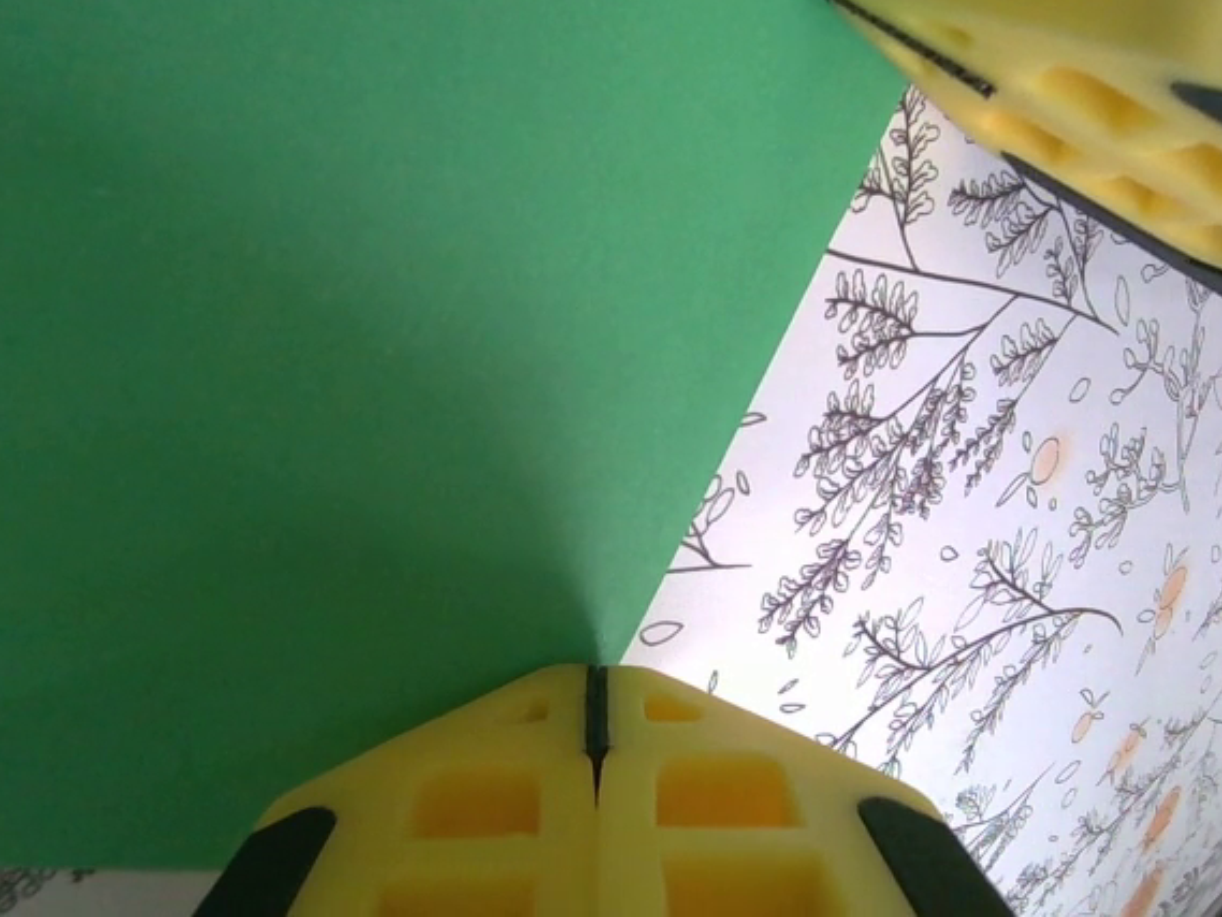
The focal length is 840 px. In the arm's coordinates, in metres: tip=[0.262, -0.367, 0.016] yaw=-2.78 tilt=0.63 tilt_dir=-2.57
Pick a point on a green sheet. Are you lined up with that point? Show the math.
Green sheet: at (353, 239)
Going straight down, the gripper lands at: (581, 697)
Offset right in the image ≈ -0.021 m
Offset up in the image ≈ 0.054 m
Image right, in the arm's axes = (cos(yaw), sin(yaw)) = (cos(-2.78), sin(-2.78)) = (-0.935, -0.354)
Image up, in the arm's axes = (-sin(yaw), cos(yaw)) = (0.354, -0.935)
Move = offset right × image right + offset up × image up = -0.021 × (-0.935, -0.354) + 0.054 × (0.354, -0.935) = (0.039, -0.043) m
Goal = tip + move = (0.262, -0.367) + (0.039, -0.043) = (0.301, -0.410) m
Length of the move = √(0.039² + (-0.043)²) = 0.058 m
Lined up (within 0.02 m)? 0.058 ≥ 0.02, so no
